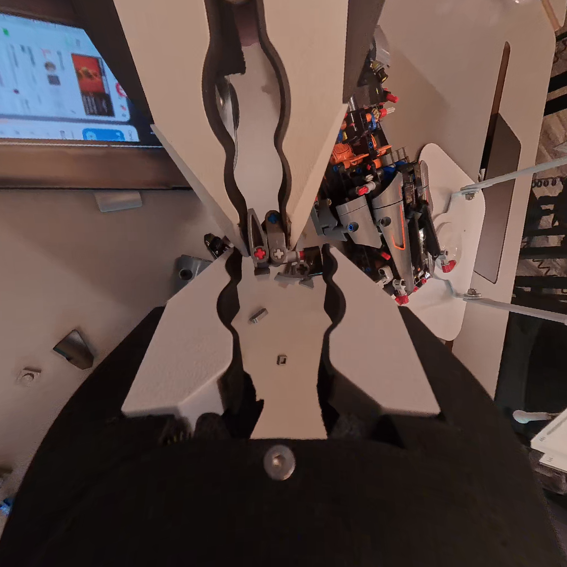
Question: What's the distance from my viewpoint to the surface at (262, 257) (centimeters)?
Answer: 11.2 centimeters

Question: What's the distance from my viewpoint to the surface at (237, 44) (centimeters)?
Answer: 10.5 centimeters

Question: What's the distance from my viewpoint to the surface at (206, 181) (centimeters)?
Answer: 10.1 centimeters

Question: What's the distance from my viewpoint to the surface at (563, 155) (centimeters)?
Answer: 228.2 centimeters

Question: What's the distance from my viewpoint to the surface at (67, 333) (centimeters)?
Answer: 16.2 centimeters

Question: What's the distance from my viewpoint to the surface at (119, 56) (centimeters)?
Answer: 7.9 centimeters

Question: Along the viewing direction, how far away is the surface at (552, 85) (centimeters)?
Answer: 177.5 centimeters

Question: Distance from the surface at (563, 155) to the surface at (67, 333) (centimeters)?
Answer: 347.9 centimeters

